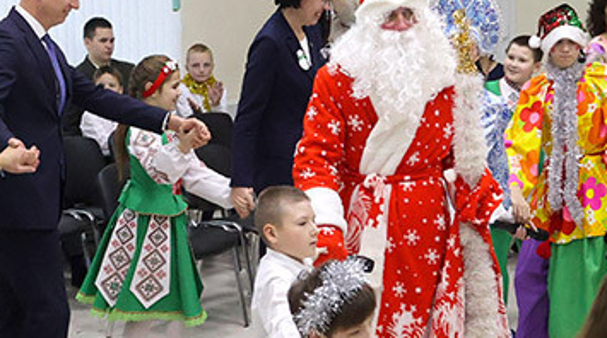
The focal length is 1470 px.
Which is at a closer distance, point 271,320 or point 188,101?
point 271,320

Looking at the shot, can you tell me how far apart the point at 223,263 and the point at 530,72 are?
2689mm

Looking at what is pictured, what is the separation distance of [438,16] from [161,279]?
6.32 ft

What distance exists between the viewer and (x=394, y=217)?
15.7ft

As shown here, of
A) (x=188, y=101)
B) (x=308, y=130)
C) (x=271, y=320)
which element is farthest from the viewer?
(x=188, y=101)

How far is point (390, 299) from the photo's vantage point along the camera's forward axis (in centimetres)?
480

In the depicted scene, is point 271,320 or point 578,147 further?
point 578,147

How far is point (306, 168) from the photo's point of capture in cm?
471

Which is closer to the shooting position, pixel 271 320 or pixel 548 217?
pixel 271 320

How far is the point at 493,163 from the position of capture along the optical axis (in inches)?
275

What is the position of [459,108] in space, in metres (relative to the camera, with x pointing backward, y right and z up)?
(-4.86, 0.51, 0.20)

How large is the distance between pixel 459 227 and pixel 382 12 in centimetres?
75

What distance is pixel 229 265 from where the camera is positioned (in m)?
8.88

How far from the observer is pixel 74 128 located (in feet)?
28.4

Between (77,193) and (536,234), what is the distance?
9.51 feet

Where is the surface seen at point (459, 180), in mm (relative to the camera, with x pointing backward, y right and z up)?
(-4873, 516, -37)

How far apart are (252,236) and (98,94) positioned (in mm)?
3452

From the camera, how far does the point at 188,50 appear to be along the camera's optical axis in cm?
991

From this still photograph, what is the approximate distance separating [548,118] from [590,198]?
0.36 m

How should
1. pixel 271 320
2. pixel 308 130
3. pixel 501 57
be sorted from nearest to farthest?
1. pixel 271 320
2. pixel 308 130
3. pixel 501 57

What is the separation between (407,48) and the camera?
474 cm

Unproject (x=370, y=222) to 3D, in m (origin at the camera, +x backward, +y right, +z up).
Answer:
(-4.81, 0.22, -0.18)

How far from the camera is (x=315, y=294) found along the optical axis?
10.5 feet
